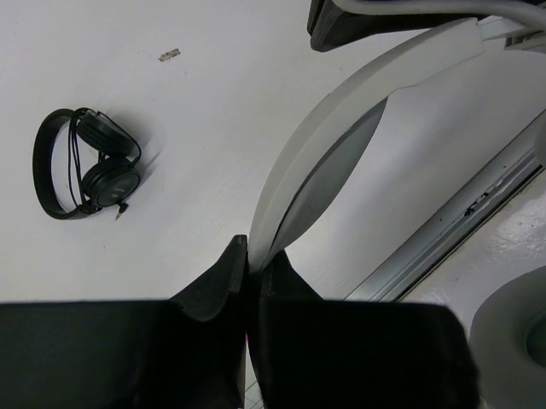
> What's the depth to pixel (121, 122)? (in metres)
Estimated at 0.463 m.
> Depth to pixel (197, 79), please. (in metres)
I'd say 0.440 m.
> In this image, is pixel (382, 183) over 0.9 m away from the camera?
No
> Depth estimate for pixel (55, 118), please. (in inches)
Estimated at 17.7 in.
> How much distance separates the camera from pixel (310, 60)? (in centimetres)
Pixel (310, 60) sits about 40.8 cm away.
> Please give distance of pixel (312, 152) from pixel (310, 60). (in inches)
That's roughly 14.0 in.
